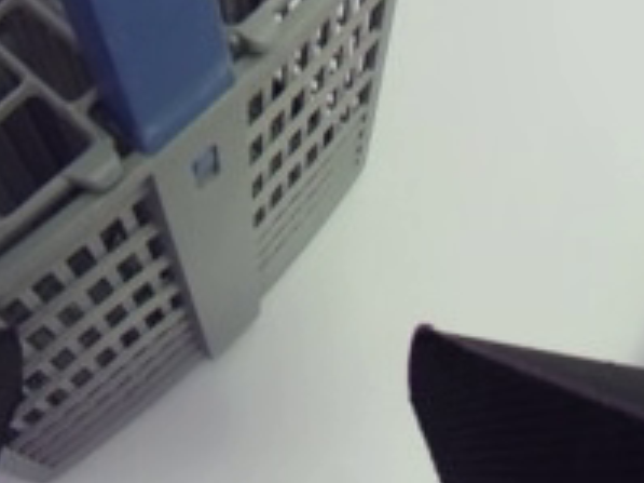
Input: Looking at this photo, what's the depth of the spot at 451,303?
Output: The camera is separated from the spot at 451,303 by 0.223 metres.
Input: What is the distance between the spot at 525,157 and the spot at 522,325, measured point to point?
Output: Straight-line distance, the spot at 525,157 to the spot at 522,325: 0.060 metres.
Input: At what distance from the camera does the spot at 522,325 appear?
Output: The distance from the camera to the spot at 522,325 is 0.220 metres.
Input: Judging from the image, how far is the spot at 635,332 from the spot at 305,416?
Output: The distance separating the spot at 635,332 and the spot at 305,416 is roughly 0.107 metres.
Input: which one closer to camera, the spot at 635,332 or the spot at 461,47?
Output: Of the spot at 635,332 and the spot at 461,47, the camera is closer to the spot at 635,332.
